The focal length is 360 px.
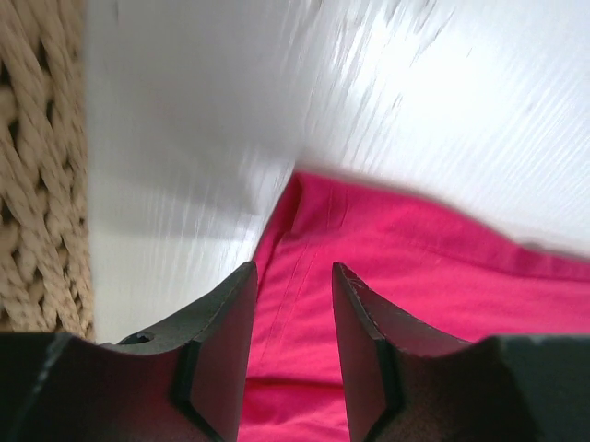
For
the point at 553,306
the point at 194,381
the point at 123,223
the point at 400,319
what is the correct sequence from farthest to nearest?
the point at 553,306
the point at 123,223
the point at 400,319
the point at 194,381

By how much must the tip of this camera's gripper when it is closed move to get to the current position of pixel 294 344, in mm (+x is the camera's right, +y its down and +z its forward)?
(0, 53, 64)

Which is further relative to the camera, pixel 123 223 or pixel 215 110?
pixel 123 223

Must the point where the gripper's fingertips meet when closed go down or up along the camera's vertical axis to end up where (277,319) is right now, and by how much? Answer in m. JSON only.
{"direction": "down", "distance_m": 0.033}

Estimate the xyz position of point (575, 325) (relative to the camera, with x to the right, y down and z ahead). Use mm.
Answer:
(168, 60, 216)

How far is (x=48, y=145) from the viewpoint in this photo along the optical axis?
0.327 feet

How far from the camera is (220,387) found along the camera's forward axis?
0.268ft

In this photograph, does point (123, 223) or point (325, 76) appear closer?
point (325, 76)

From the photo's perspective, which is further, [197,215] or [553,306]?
[553,306]

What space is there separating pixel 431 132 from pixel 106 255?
0.15 meters

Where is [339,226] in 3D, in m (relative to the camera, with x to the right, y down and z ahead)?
(0.018, 0.000, 0.154)

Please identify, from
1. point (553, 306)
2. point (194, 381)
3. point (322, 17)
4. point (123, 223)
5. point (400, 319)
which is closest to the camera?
point (194, 381)

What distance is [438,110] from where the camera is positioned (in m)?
0.13

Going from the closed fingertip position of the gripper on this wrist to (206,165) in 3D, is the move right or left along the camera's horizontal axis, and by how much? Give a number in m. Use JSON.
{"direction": "left", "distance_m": 0.033}

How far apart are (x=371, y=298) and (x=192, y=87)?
88 mm

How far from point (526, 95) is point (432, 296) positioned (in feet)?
0.35

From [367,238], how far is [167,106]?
0.318ft

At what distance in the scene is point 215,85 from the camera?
11.8 centimetres

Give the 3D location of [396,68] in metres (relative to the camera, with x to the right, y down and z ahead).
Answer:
(0.033, -0.052, 0.118)

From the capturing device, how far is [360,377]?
0.268 feet

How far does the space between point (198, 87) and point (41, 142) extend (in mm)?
49

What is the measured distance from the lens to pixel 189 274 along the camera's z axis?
17.6cm

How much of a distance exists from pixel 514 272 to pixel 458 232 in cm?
4.4

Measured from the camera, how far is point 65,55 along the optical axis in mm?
94

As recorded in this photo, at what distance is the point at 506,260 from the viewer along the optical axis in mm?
176

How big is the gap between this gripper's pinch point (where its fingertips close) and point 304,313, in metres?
0.06

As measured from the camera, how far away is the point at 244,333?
4.47 inches
